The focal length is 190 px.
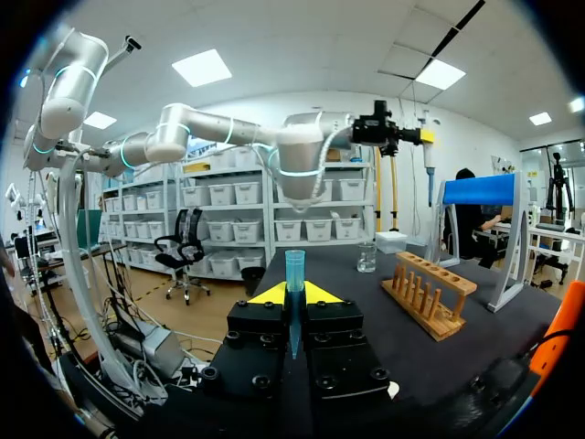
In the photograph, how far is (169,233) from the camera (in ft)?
6.938

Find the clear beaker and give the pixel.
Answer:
(366, 258)

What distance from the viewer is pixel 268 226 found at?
80.97 inches

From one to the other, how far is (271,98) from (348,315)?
9.855 ft

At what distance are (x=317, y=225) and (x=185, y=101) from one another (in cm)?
275.1

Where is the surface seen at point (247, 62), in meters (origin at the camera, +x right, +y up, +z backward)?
(-0.584, 1.794, -1.719)

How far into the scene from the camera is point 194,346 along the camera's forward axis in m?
0.986

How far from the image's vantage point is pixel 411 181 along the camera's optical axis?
2.435 m

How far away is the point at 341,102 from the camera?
2.447m

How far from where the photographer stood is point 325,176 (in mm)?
2453

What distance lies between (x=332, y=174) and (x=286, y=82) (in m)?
1.454

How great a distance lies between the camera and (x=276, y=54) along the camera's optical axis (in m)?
1.626

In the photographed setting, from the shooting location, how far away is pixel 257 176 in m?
2.433

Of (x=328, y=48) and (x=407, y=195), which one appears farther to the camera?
(x=407, y=195)

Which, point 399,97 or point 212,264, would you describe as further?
point 399,97

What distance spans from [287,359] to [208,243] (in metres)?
2.133

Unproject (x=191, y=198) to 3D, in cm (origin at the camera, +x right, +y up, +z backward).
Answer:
(-124.2, 18.6, -204.4)

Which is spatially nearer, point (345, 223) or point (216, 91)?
point (345, 223)
